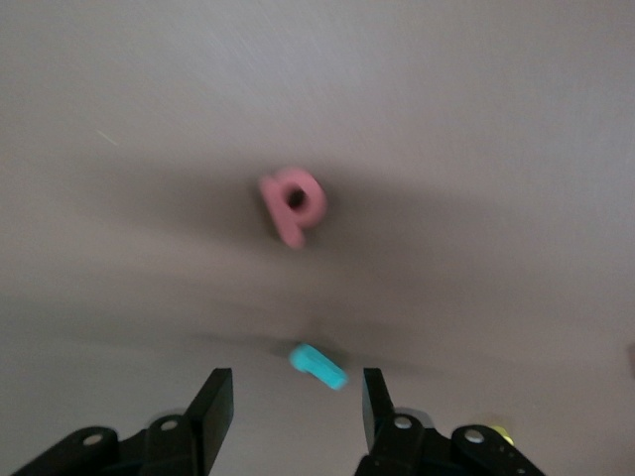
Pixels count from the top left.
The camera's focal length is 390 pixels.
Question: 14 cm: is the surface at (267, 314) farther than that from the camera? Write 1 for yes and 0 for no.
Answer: 1

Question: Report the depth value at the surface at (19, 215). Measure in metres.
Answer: 0.175

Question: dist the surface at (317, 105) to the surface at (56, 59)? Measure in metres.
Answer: 0.110

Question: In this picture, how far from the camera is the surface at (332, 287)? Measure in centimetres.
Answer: 19.8

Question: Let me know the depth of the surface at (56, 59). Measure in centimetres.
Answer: 15.7

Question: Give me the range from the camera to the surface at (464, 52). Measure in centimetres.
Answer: 16.8

